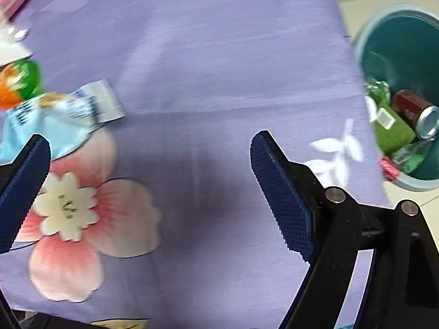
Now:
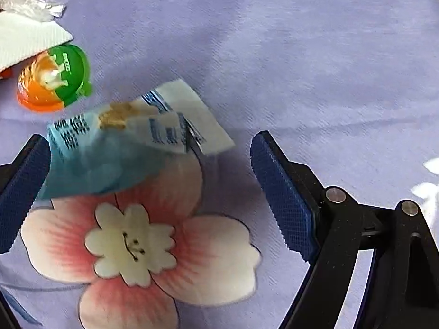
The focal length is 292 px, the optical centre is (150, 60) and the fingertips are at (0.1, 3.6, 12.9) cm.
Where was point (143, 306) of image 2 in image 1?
[76, 259]
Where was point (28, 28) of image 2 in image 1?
out of view
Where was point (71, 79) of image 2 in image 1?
[28, 83]
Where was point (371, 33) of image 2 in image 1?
[257, 39]
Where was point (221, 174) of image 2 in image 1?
[129, 148]
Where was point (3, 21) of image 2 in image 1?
out of view
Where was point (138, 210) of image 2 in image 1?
[71, 176]
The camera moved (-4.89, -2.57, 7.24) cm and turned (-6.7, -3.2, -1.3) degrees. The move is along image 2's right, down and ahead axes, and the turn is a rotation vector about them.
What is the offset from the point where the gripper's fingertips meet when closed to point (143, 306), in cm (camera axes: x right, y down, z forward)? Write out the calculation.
In image 1: (76, 259)
Lens distortion: too large to triangulate
Depth ≈ 14.5 cm
Right of the camera ≈ -0.5 cm
Down from the camera ≈ 16.6 cm
From the fingertips = (right, down, depth) - fingertips = (-0.5, 16.6, 14.5) - (0.1, 3.6, 12.9) = (-0.6, 13.0, 1.6) cm
Is that point where the fingertips would close? no
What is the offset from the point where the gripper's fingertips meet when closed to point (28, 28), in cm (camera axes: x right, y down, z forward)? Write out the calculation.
In image 1: out of view, so can't triangulate
Depth ≈ 23.1 cm
Right of the camera ≈ -10.3 cm
Down from the camera ≈ -2.7 cm
From the fingertips = (right, down, depth) - fingertips = (-10.3, -2.7, 23.1) - (0.1, 3.6, 12.9) = (-10.4, -6.3, 10.2) cm
Is that point where the fingertips would close? no
